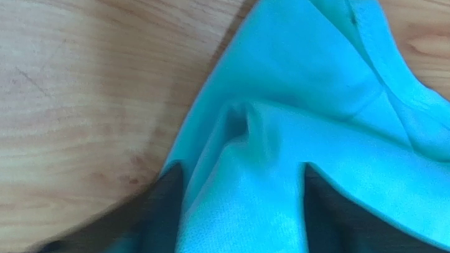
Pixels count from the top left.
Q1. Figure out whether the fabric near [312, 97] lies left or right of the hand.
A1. That's right.

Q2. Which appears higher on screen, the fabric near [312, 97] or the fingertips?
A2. In the picture, the fabric near [312, 97] appears higher than the fingertips.

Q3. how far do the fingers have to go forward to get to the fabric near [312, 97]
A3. About 2.3 in, forward only.

